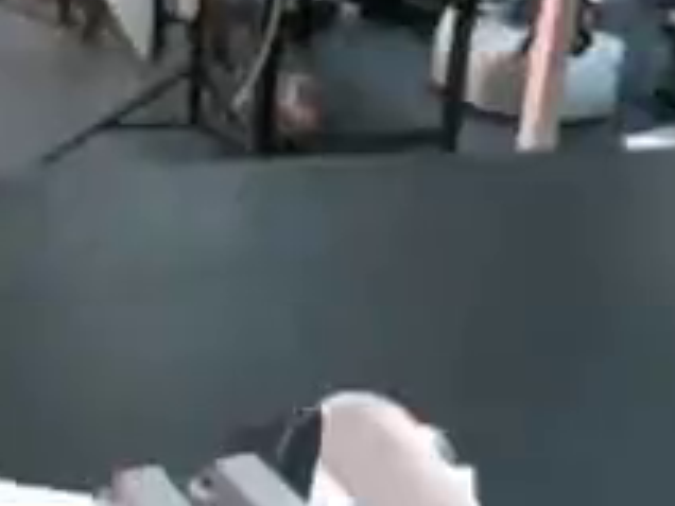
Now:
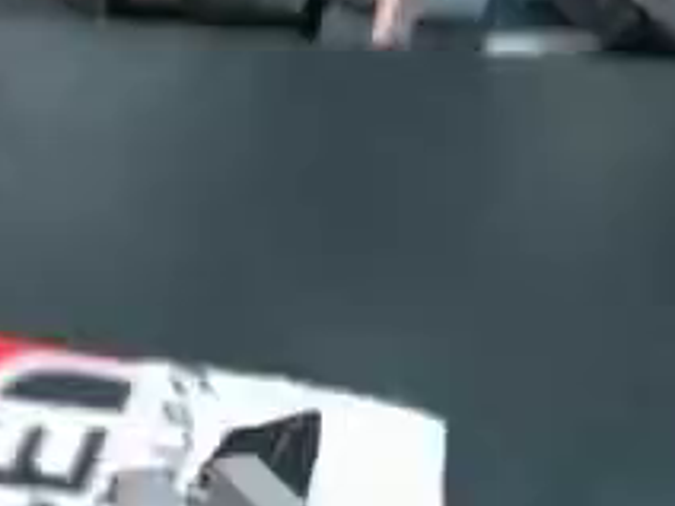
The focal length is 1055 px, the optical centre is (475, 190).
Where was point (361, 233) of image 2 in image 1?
[625, 338]
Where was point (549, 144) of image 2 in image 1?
out of view
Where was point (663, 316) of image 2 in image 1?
out of view
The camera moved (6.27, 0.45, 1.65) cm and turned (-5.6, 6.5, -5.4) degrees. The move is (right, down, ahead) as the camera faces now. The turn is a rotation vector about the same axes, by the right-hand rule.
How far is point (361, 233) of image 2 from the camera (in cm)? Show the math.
Same point in image 1: (625, 338)
Lens distortion: small
With the camera's turn undone = (625, 338) rotated by (5.6, -6.5, 5.4) degrees = (494, 241)
Shift in x = 494 − 361 = 133 px
Pixels from centre = 494 − 475 = 19 px
Depth = (focal length × move right − pixels from centre × move ahead) / shift = (1055 × 6.27 − 19 × 1.65) / 133 = (6614.85 − 31.35) / 133 = 6583.5 / 133 = 49.5 cm
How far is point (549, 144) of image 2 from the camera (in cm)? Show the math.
Same point in image 1: out of view, so can't triangulate
Depth by eye ≈ 64.6 cm
